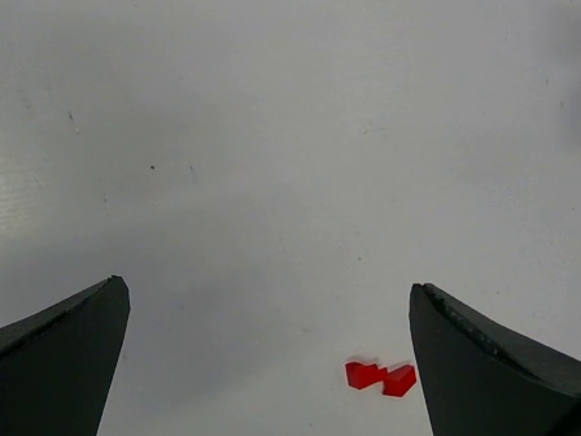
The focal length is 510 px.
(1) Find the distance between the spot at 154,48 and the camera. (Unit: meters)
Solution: about 0.354 meters
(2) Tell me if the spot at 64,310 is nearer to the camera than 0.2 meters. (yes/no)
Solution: yes
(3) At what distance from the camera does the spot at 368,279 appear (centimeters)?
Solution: about 44.1 centimeters
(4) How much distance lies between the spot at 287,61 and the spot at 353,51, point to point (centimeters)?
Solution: about 6.8 centimeters
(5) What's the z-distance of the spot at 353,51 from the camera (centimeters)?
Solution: about 44.0 centimeters
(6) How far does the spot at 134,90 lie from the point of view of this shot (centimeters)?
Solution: about 34.6 centimeters
